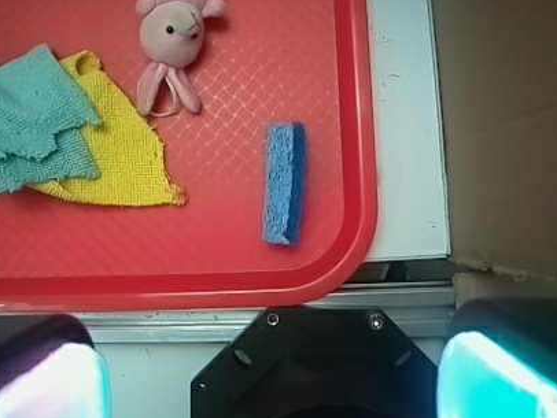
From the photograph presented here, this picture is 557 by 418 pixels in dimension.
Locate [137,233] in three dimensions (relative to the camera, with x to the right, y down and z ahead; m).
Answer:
(-0.090, 0.016, 0.286)

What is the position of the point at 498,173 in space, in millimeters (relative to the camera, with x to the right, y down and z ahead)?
(113, -18, 232)

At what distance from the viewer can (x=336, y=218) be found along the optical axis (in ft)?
0.958

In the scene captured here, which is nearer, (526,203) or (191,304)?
(526,203)

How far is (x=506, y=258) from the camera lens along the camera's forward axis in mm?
231

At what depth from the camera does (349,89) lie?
284 millimetres

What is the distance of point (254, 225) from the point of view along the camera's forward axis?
0.290 metres

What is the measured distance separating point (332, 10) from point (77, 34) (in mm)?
170

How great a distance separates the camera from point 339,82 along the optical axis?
0.956ft

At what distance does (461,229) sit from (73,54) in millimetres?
272

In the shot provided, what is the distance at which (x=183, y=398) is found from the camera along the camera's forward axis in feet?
0.957

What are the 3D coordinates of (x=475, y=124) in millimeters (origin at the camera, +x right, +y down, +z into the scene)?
(111, -48, 254)

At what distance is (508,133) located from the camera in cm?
22.1

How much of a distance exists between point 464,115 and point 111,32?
22.9 centimetres

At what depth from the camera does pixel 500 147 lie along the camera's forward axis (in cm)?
23.0

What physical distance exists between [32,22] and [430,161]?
0.922 ft

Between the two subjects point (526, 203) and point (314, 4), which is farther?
point (314, 4)

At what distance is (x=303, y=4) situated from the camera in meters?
0.291

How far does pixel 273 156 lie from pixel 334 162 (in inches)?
1.82

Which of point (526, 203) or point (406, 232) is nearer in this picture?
point (526, 203)

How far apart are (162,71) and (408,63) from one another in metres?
0.161
